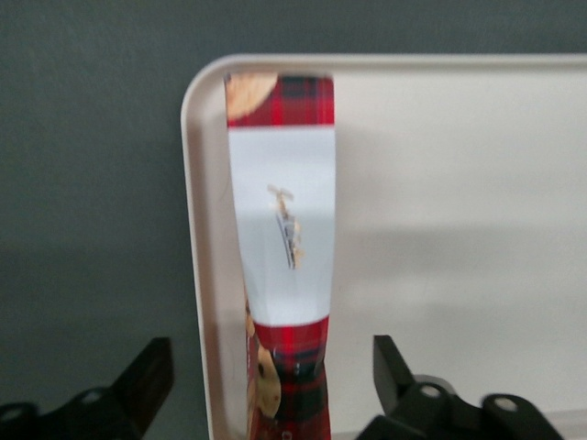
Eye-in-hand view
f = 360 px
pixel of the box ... (282, 247)
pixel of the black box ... not in the image
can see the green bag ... nope
